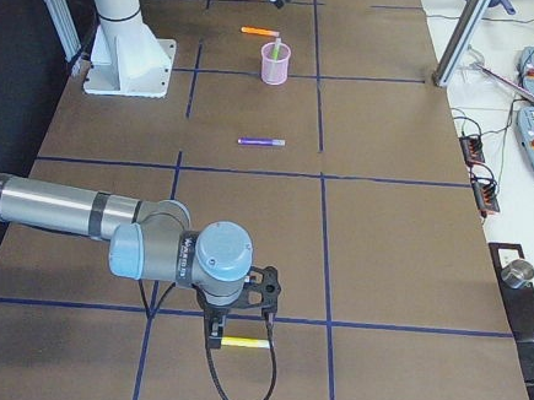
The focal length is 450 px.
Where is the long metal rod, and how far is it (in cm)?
(495, 76), 158.7 cm
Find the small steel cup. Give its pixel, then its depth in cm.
(516, 275), 107.6 cm
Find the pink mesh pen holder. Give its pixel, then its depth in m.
(274, 64), 1.408 m
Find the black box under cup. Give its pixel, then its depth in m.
(523, 307), 1.065 m
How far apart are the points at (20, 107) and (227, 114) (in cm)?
62.1
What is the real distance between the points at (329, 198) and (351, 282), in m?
0.24
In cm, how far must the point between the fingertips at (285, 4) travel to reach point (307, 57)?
28.2
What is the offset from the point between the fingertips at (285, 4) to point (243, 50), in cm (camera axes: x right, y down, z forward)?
-11.3, 5.0, 27.3
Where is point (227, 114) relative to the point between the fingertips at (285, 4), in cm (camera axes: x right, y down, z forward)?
-16.3, 29.3, 10.0
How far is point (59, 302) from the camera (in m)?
1.03
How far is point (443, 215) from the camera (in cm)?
116.4
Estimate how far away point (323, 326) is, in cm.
100.2
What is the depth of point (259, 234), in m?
1.14
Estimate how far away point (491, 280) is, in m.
1.07
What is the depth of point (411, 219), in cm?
116.1
